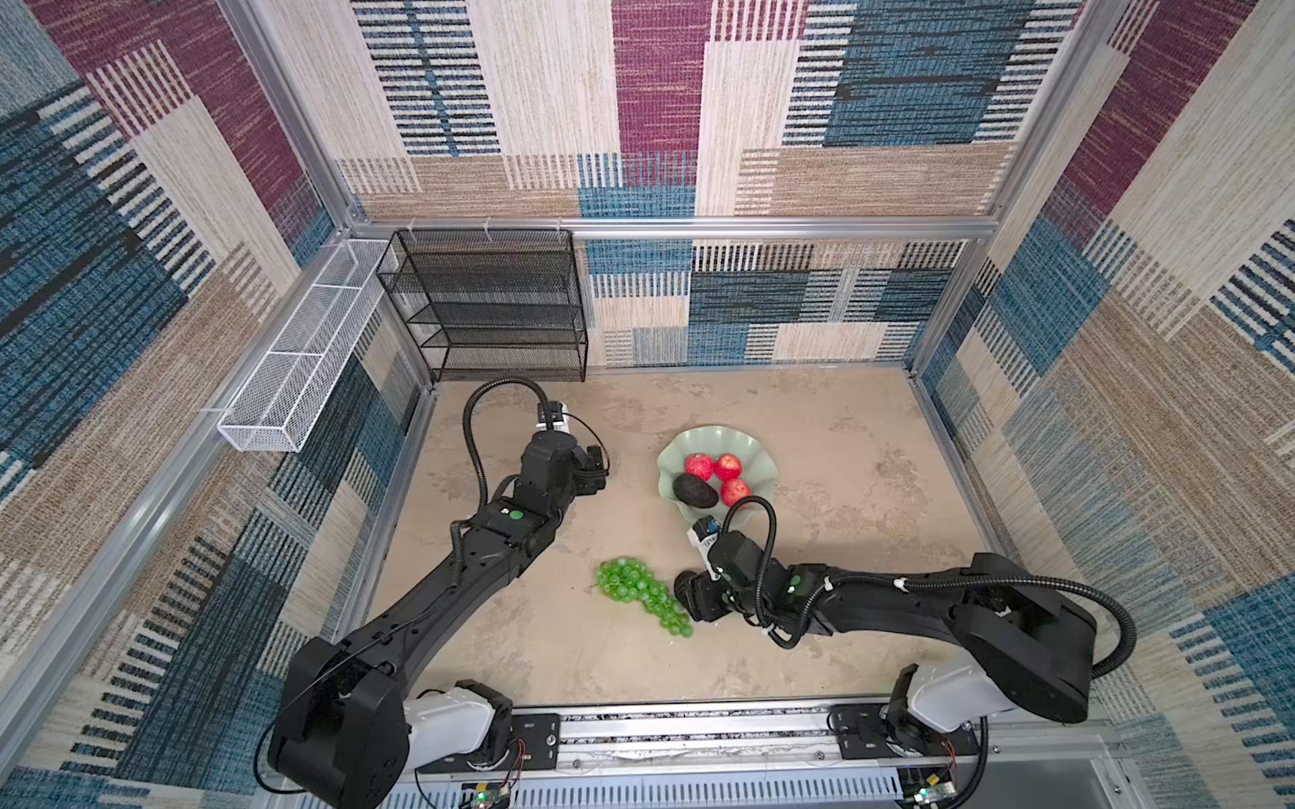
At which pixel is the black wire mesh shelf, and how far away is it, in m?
(478, 305), 1.121 m
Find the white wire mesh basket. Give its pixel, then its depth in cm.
(274, 411), 71.3 cm
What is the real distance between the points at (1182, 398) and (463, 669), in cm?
107.4
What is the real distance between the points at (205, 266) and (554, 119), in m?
0.53
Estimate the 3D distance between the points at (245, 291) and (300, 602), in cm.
48.3
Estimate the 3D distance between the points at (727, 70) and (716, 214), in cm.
24.4
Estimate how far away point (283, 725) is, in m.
0.42
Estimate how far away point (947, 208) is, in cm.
97.3
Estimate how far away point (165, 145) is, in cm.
60.2
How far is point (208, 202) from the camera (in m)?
0.66
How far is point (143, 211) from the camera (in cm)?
57.5
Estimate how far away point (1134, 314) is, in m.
0.70
